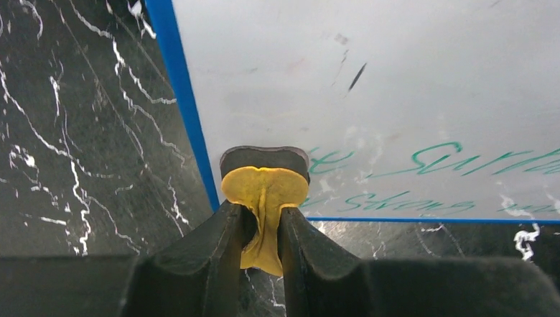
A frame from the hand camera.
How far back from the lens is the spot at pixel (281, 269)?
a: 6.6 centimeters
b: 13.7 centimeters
b
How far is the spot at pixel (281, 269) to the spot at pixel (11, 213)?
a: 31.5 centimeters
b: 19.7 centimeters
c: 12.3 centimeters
b
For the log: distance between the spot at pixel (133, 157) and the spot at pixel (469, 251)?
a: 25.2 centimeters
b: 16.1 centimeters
a
